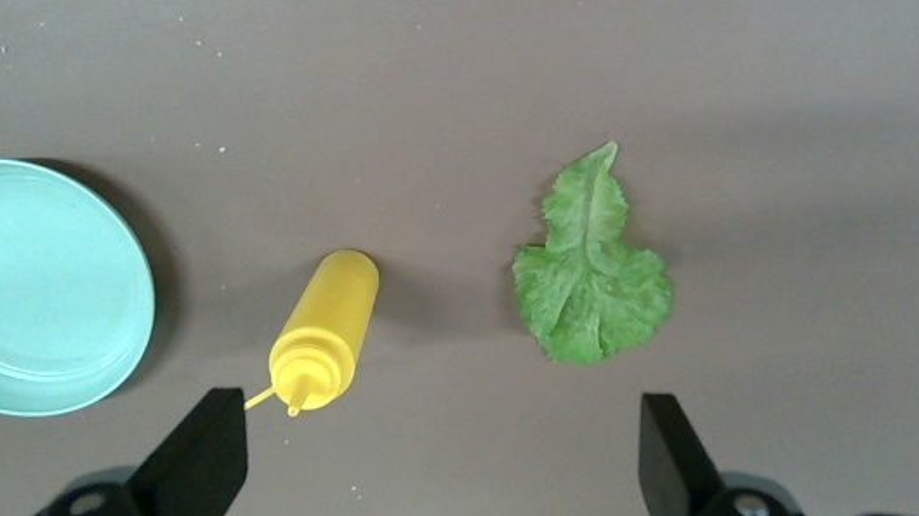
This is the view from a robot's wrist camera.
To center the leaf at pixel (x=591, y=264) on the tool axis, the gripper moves 85 millimetres to the right and 54 millimetres down.
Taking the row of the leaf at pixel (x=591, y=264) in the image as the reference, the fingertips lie below it.
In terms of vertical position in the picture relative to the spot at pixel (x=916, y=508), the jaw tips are further up.
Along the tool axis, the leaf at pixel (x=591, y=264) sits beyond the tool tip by 326 millimetres.
